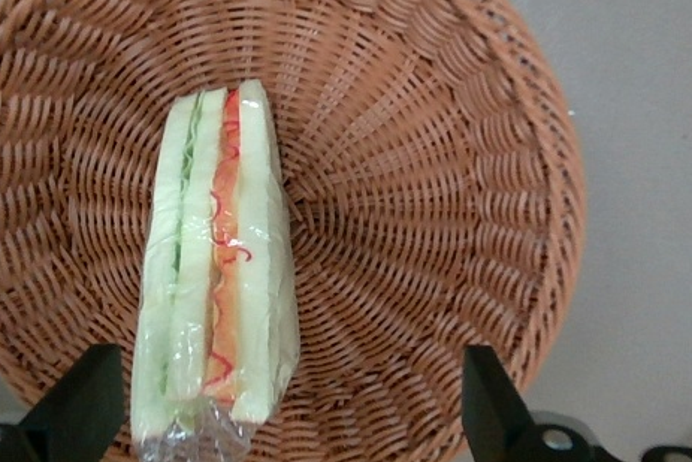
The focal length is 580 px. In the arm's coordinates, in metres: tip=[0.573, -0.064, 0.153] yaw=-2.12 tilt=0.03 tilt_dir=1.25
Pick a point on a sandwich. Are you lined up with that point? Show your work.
Sandwich: at (215, 281)
Where the gripper would land: (324, 223)
Offset right in the image: about -0.037 m
Offset up in the image: about 0.001 m
Image right, in the arm's axes = (cos(yaw), sin(yaw)) = (cos(-2.12), sin(-2.12)) = (-0.522, -0.853)
Image up, in the arm's axes = (-sin(yaw), cos(yaw)) = (0.853, -0.522)
Move = offset right * image right + offset up * image up = -0.037 * (-0.522, -0.853) + 0.001 * (0.853, -0.522) = (0.020, 0.031) m
New position = tip + move = (0.573, -0.064) + (0.020, 0.031) = (0.593, -0.033) m
Distance to move = sqrt(0.020^2 + 0.031^2) = 0.037 m
Lined up (within 0.02 m)? 0.037 >= 0.02, so no
